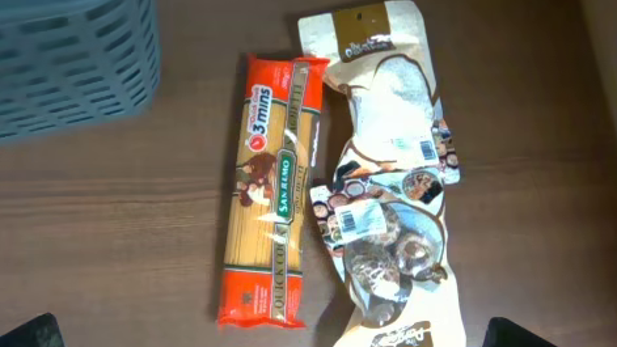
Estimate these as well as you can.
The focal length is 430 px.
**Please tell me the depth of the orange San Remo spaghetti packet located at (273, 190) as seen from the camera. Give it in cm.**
Roughly 44.3 cm.

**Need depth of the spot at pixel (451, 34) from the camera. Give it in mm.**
Around 573 mm.

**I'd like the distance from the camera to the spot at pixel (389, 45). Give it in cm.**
It's roughly 52.9 cm from the lens.

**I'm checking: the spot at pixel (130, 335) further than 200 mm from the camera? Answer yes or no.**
Yes

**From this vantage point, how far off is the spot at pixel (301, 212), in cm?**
Maybe 46.3 cm.

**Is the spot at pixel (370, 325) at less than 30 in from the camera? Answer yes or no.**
Yes

